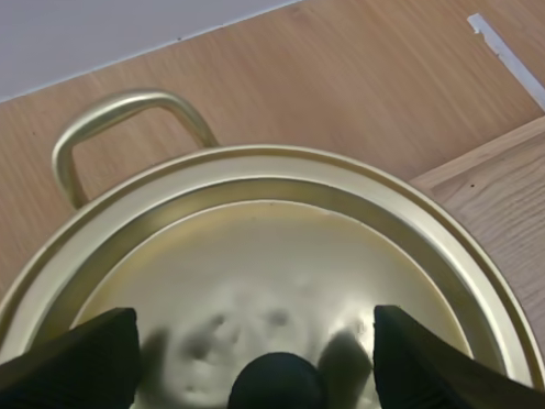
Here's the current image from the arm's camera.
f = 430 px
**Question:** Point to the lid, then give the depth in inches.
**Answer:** (271, 252), 5.6in

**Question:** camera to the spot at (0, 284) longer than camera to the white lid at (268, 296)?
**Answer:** Not in view.

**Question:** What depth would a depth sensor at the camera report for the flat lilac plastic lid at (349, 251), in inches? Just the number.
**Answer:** Not visible.

